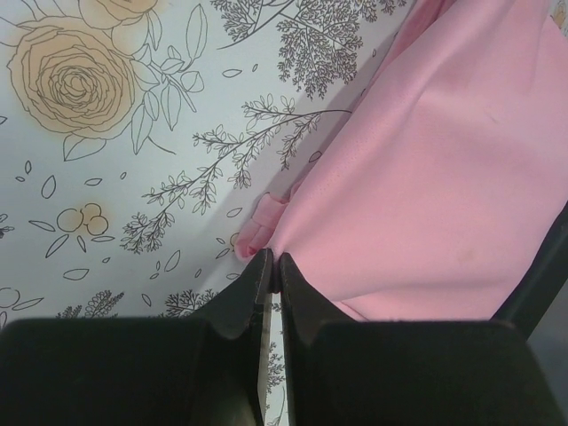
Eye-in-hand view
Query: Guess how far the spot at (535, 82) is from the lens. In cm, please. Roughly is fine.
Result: Its depth is about 23 cm.
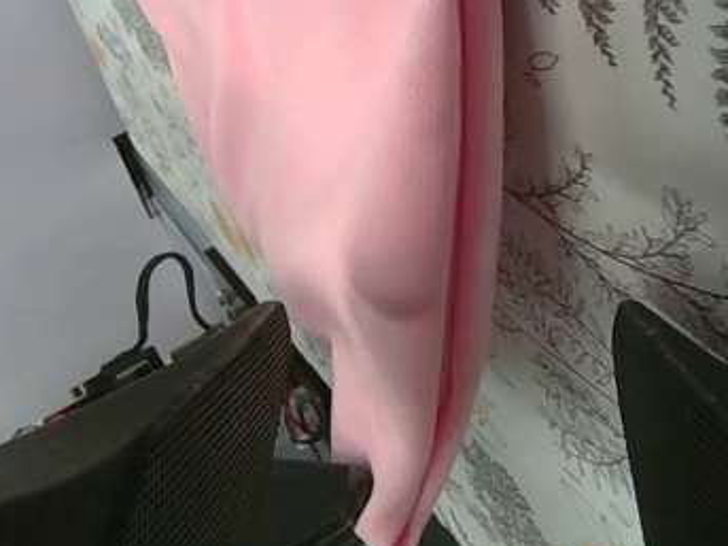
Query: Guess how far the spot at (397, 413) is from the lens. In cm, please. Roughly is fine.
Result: Its depth is about 16 cm.
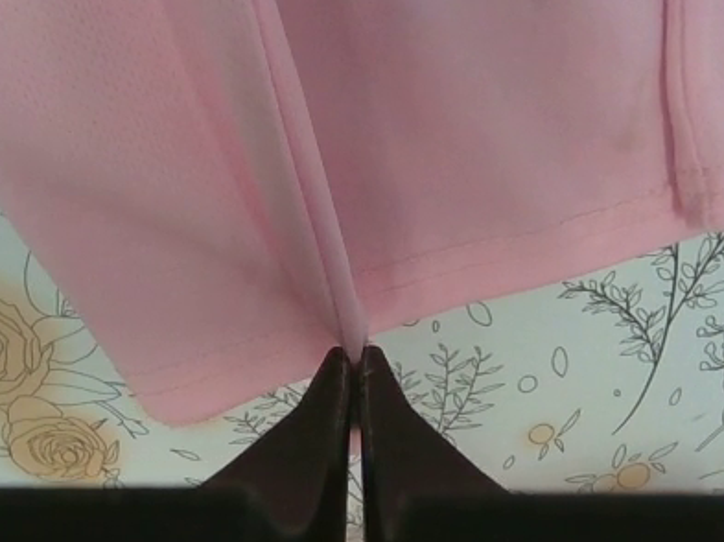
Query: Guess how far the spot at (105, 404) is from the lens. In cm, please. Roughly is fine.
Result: Its depth is about 19 cm.
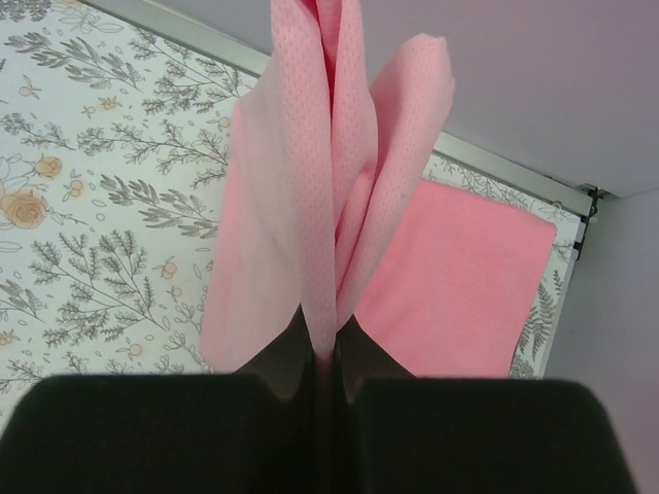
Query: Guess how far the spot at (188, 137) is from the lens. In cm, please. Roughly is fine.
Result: Its depth is about 34 cm.
